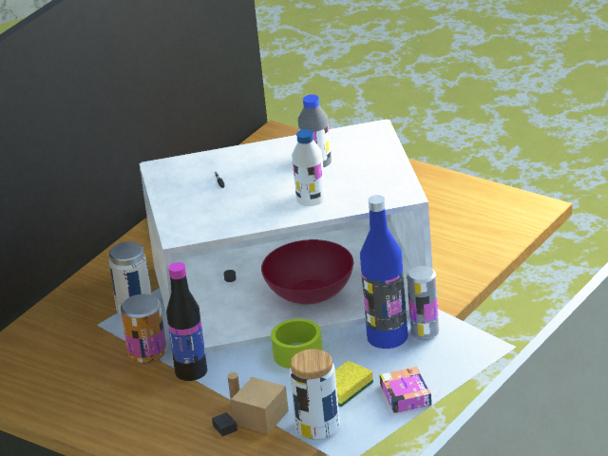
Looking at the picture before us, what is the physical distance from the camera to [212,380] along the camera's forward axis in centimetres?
424.1

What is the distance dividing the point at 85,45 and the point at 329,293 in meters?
0.671

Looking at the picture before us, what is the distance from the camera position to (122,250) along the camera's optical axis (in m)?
4.387

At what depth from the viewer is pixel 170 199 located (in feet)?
14.174

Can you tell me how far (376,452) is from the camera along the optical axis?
17.979 feet

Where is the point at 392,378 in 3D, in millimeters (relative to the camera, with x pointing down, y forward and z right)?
(269, 4156, 159)

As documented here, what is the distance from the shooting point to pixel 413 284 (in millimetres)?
4225

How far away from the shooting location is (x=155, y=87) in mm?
4679

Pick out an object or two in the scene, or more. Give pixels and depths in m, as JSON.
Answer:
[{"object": "bottle", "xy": [308, 170], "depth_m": 4.218}, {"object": "can", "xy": [423, 302], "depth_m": 4.241}]

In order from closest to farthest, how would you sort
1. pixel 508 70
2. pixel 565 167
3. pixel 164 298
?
pixel 164 298 → pixel 565 167 → pixel 508 70

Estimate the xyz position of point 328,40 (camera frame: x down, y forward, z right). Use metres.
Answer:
(-0.583, 7.230, 0.075)

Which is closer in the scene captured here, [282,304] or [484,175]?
[282,304]

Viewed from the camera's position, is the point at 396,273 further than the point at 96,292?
No

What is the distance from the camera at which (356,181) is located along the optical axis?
14.165 feet

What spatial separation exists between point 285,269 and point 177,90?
507 mm

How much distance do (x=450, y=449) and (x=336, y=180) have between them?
2.278 ft

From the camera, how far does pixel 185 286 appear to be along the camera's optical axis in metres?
4.159

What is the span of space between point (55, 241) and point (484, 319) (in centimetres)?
166.8
